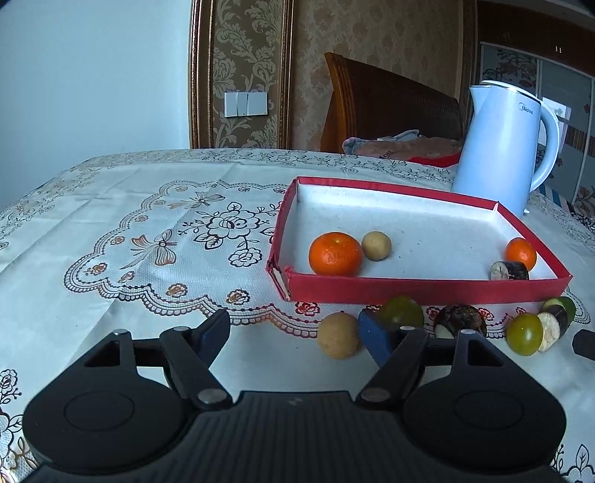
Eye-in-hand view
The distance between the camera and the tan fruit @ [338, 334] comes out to 0.154 m.
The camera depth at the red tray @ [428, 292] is 0.190 m.
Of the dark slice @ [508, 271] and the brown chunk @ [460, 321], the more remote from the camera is the dark slice.
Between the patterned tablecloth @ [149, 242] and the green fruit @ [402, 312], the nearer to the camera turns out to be the green fruit.
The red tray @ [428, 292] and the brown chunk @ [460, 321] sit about 0.037 m from each other.
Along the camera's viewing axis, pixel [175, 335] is 0.090 m out.
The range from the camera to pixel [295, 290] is 0.194 m.
